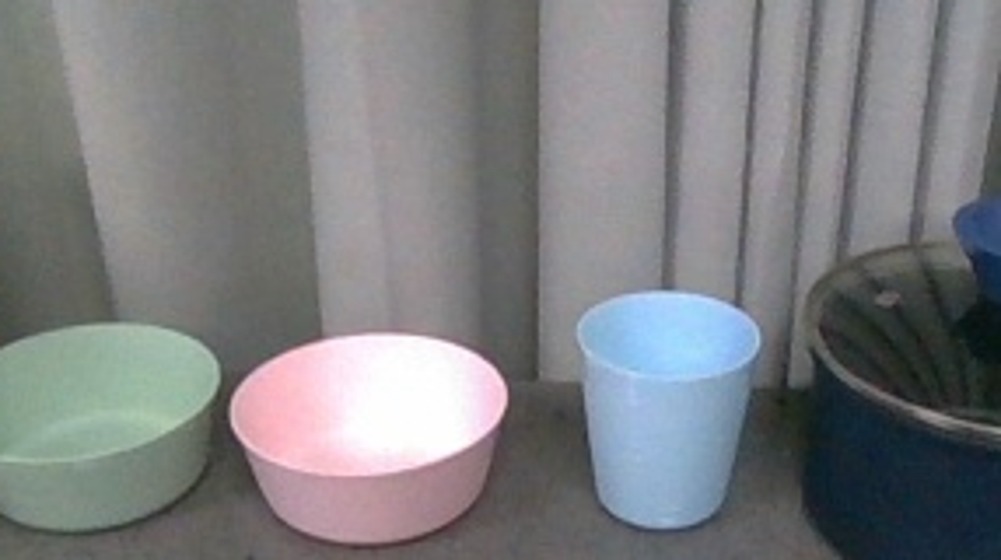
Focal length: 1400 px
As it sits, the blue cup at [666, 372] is 7.8 cm tall.
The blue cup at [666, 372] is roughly 6.5 cm across.
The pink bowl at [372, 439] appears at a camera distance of 63.4 cm.
